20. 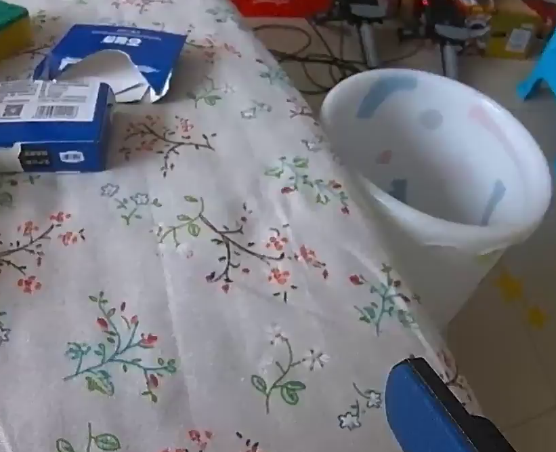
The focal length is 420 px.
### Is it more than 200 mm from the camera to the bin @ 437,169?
Yes

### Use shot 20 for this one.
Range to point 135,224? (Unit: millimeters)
236

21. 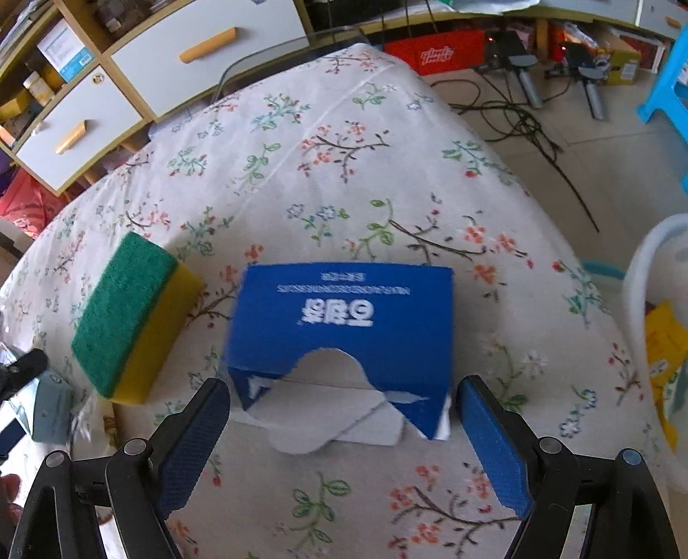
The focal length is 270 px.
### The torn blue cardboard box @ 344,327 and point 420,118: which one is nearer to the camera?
torn blue cardboard box @ 344,327

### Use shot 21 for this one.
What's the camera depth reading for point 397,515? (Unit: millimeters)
92

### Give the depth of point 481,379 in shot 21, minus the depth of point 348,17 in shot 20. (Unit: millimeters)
-852

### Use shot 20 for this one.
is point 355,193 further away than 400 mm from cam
No

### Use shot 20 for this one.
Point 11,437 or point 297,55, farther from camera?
point 297,55

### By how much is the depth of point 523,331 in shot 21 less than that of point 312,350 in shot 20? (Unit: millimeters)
103

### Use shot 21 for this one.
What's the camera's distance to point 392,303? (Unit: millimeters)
101

